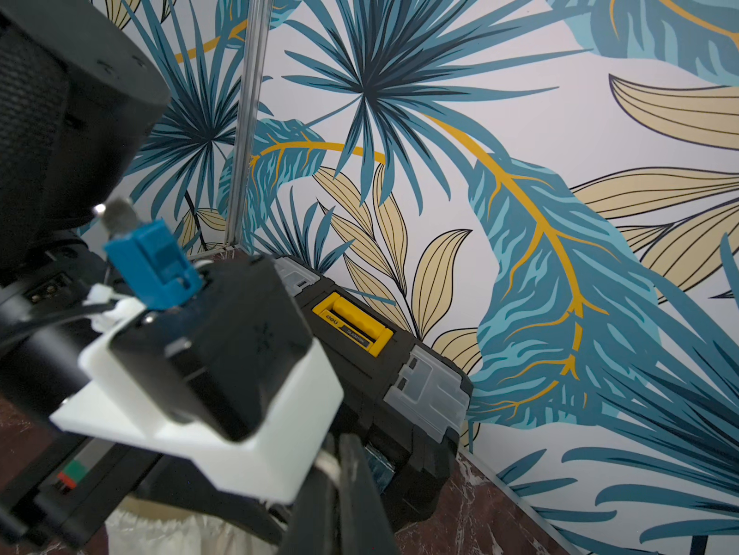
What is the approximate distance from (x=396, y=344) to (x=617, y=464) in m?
0.37

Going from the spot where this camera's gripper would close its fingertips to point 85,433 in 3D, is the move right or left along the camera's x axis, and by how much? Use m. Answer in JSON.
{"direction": "left", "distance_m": 0.081}

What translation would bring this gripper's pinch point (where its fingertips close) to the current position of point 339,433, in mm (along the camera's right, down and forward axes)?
(-32, 142, 317)

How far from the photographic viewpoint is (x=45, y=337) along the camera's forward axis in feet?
0.32

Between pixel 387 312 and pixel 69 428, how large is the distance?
23.66 inches

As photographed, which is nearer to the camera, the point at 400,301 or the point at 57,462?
the point at 57,462

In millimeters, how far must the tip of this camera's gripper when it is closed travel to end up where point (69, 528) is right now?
79

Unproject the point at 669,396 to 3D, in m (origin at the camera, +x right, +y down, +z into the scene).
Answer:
(0.397, 0.148, 0.468)

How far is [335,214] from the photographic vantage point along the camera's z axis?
0.68 meters

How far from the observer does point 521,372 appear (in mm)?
561

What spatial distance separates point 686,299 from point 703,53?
0.26 m

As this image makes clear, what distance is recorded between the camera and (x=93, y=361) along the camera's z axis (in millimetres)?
59

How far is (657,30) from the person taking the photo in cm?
39.0

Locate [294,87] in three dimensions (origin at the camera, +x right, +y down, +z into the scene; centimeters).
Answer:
(-16.5, -38.4, 65.6)

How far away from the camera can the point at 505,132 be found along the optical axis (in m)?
0.49

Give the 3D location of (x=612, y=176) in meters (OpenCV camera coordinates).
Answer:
(0.311, -0.123, 0.441)

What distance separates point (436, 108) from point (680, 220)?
1.132 feet

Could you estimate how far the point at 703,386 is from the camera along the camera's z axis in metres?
0.45

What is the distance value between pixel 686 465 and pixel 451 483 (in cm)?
31.3

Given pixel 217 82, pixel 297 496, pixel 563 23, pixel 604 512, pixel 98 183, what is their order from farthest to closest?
pixel 217 82
pixel 604 512
pixel 563 23
pixel 98 183
pixel 297 496

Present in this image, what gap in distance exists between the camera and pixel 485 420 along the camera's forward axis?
61.6 centimetres

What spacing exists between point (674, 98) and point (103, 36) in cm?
54.4

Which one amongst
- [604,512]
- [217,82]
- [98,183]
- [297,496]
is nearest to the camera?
[297,496]

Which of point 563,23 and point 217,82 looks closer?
point 563,23

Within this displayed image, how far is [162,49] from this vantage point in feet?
1.75

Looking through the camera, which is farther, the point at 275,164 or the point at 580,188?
the point at 275,164

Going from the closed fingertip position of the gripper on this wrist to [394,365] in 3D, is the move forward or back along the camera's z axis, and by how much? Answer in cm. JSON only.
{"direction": "forward", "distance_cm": 36.4}
